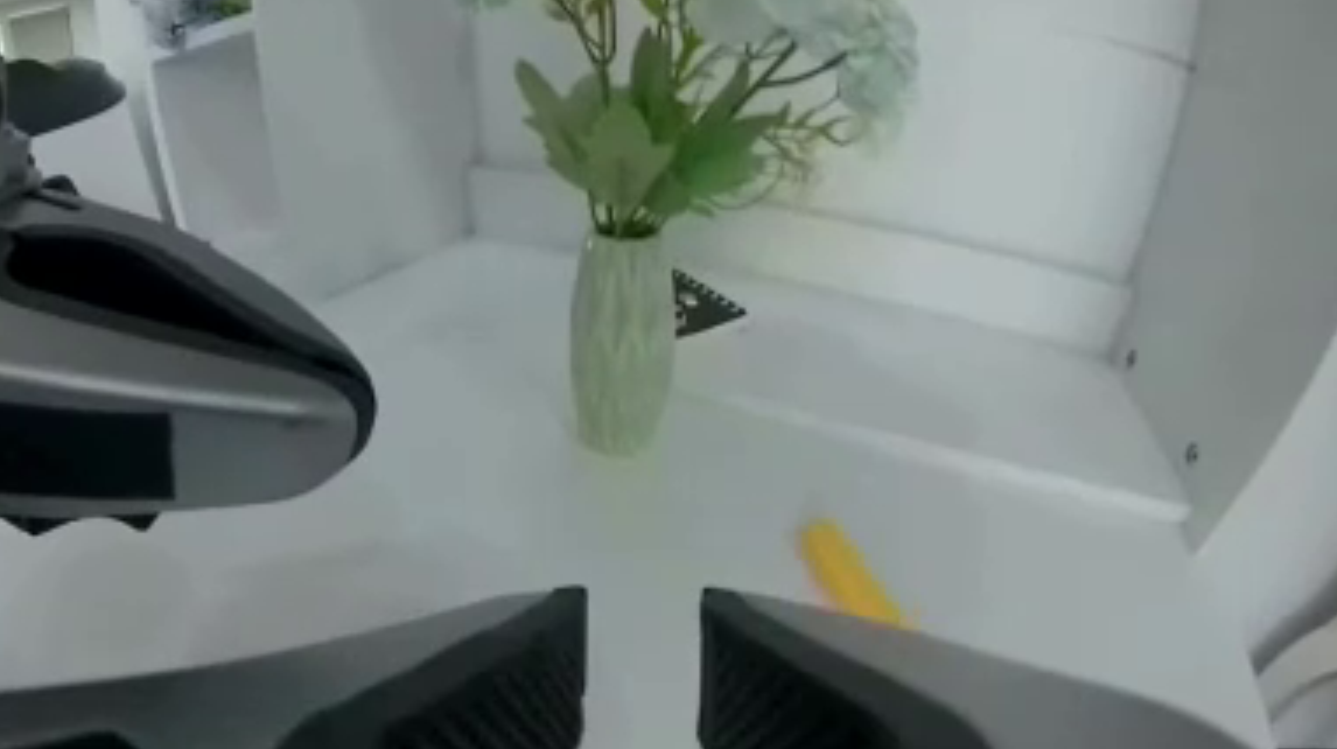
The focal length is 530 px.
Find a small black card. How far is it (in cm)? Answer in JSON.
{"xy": [712, 309], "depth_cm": 40.1}
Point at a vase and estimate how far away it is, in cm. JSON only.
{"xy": [621, 341], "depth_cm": 24.7}
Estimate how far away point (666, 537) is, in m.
0.247
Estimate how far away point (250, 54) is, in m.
0.518
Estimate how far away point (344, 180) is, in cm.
43.8
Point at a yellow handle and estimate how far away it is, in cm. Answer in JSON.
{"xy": [845, 572], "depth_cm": 21.6}
